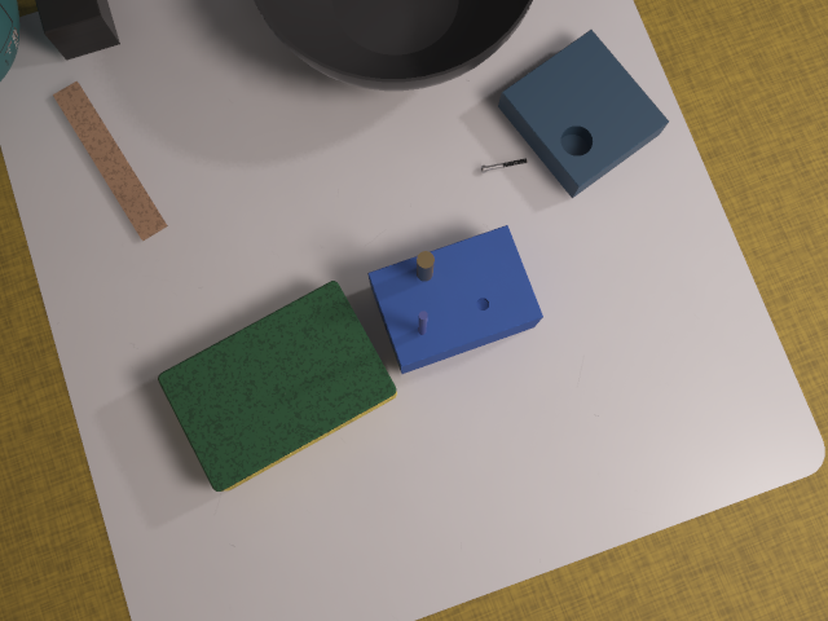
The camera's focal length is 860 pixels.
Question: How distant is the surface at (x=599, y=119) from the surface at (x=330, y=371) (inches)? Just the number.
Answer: 8.1

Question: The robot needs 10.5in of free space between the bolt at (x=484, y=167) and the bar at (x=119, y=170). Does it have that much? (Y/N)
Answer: N

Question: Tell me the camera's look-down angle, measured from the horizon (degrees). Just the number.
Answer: 79

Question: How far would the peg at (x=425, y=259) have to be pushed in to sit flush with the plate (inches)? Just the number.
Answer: 1.2

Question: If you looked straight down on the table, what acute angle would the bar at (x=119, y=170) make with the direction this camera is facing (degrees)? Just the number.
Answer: 34

